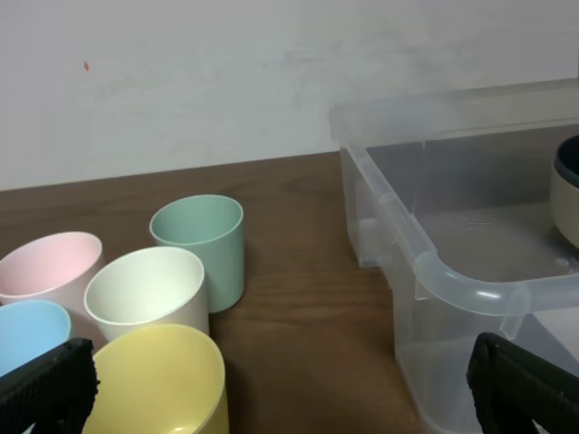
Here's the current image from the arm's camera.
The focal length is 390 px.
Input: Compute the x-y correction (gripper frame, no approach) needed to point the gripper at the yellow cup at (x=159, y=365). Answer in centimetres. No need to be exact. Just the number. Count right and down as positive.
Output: (-7, 10)
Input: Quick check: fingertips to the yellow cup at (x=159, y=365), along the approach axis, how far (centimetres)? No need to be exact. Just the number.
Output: 9
